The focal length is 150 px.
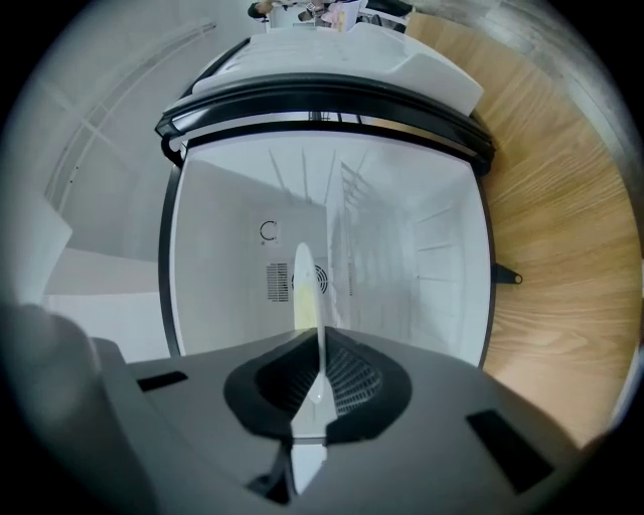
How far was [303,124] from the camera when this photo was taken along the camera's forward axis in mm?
137

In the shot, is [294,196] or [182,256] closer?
[182,256]

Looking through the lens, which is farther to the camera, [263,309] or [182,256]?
[263,309]

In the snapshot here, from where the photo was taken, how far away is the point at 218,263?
214 mm

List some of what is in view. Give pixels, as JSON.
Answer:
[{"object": "plate", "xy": [305, 287]}]

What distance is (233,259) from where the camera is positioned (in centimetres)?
26.3

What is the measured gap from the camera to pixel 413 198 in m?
0.274

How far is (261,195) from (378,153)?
212 mm

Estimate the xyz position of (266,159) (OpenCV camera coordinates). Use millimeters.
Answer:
(-72, -124, 171)

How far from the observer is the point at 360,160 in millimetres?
181

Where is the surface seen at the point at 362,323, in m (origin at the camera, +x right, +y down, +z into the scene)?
(0.093, 0.156, 0.326)

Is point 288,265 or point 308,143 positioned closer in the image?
point 308,143

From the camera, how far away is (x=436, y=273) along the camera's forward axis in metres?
0.259

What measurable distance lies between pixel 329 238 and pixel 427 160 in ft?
0.744

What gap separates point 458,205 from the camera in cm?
19.5

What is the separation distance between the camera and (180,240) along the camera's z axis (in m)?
0.136

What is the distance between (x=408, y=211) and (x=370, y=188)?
0.415ft

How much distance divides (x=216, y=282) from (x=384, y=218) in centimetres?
35.2
